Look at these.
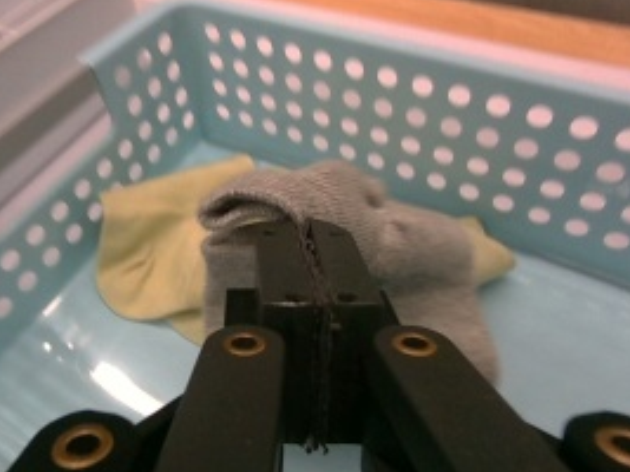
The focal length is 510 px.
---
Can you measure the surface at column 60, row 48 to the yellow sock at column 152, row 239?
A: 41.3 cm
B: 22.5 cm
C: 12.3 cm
C
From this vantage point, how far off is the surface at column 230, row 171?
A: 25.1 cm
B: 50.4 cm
A
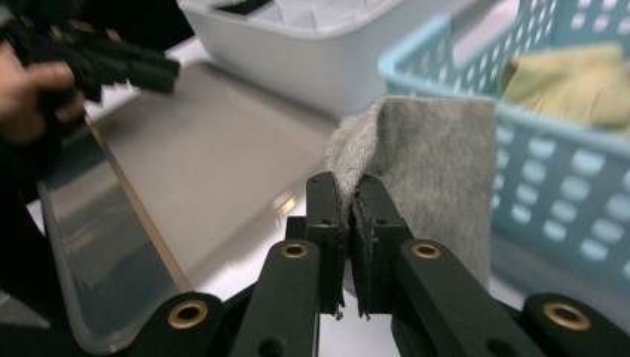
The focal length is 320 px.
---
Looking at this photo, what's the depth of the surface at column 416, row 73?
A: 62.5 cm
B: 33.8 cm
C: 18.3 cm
C
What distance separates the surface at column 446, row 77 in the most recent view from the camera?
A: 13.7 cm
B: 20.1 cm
B
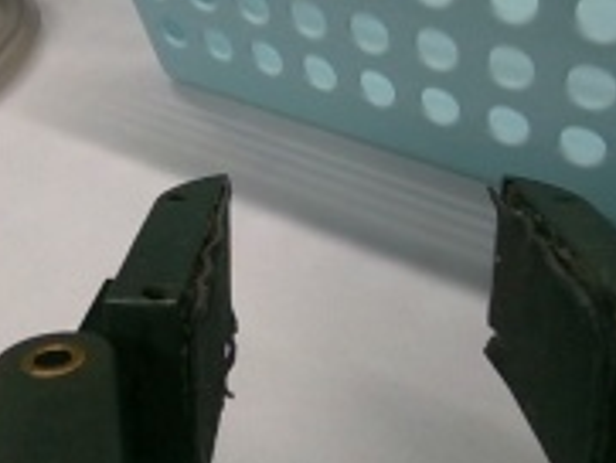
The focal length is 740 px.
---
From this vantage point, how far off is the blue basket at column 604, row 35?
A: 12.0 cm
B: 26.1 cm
A
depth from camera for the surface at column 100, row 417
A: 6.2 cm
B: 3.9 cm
A
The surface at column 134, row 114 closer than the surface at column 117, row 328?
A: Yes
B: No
B
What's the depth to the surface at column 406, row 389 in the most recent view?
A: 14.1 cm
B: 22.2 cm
A
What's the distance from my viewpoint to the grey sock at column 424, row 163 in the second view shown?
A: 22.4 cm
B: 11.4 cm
B
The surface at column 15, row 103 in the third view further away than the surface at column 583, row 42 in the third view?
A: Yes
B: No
A
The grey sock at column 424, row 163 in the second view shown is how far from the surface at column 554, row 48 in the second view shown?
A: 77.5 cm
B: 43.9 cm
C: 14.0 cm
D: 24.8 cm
D
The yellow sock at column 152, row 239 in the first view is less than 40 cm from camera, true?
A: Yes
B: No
A
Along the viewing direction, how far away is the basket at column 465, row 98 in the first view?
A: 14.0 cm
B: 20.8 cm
B
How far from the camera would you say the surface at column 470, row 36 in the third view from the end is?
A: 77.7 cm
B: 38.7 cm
B
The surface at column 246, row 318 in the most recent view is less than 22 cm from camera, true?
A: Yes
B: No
A
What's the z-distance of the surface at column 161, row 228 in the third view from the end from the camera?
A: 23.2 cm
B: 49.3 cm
A
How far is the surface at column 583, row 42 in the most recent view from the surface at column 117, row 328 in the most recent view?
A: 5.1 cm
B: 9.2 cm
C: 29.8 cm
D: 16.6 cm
B
